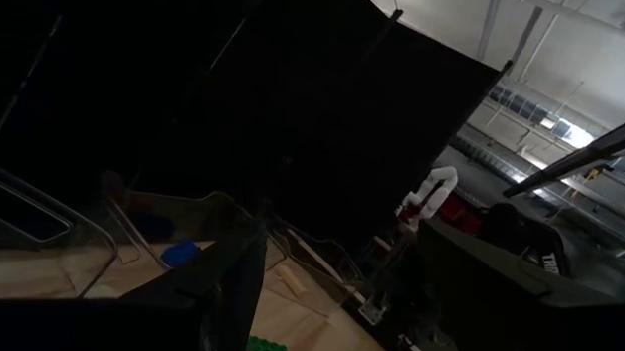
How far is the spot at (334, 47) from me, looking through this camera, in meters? About 1.387 m.
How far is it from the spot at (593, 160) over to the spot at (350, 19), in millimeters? About 2398 mm.
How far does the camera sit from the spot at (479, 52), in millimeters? About 3257 mm.
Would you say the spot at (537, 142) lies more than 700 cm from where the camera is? No.
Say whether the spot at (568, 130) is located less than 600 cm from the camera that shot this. Yes.
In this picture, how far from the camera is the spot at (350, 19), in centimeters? About 136.6 cm.
